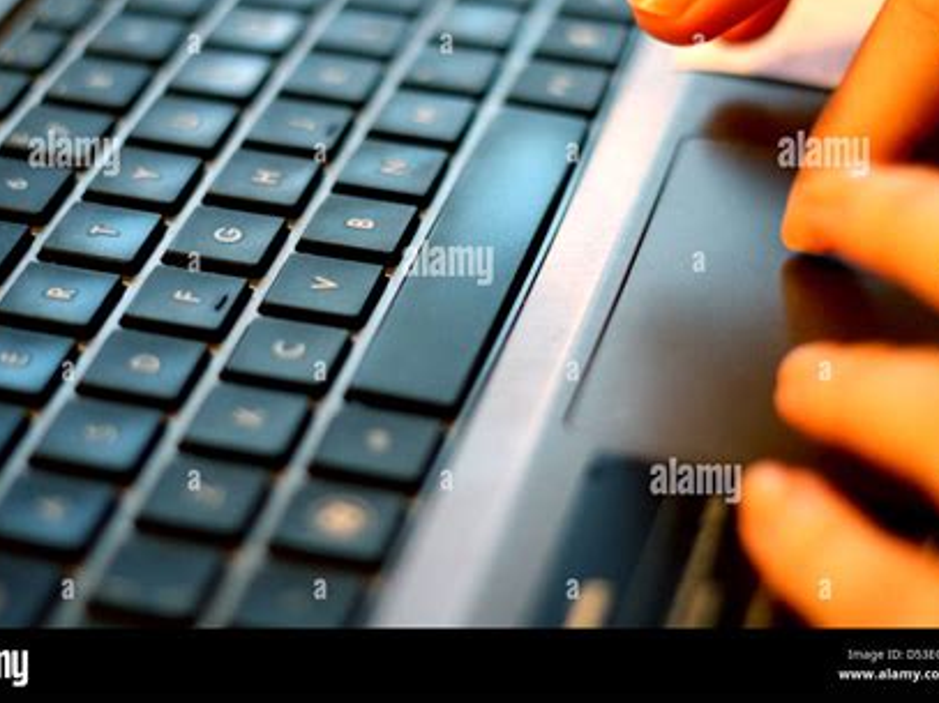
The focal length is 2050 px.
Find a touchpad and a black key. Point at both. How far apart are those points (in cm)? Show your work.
Touchpad: pixel (723, 314), depth ≈ 47.6 cm
Black key: pixel (492, 227), depth ≈ 48.7 cm
Difference in the image plane ≈ 5.7 cm
Depth difference = 48.7 − 47.6 = 1.1 cm
Total distance = √(difference in the image plane² + depth difference²) = √(5.7² + 1.1²) = 5.8 cm
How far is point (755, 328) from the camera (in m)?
0.47
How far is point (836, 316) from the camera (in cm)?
47.3
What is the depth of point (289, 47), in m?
0.55
